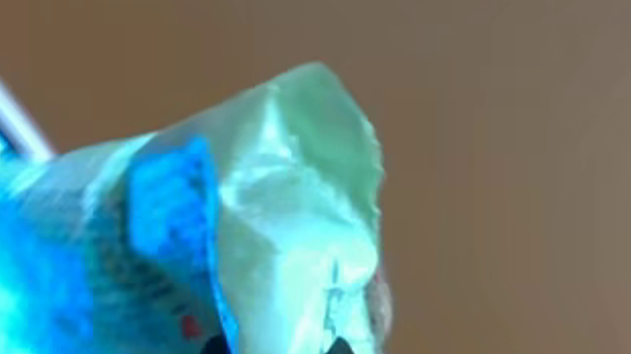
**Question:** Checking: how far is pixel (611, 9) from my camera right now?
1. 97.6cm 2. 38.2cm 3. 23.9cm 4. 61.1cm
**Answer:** 3

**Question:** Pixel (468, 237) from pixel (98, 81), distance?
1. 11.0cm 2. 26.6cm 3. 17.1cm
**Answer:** 3

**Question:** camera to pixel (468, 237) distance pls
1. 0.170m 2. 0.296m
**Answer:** 2

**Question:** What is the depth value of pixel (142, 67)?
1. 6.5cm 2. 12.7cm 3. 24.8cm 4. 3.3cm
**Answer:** 3

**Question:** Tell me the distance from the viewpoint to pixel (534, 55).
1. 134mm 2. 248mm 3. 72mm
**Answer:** 2

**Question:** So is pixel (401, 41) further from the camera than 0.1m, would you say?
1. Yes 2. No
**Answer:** 1

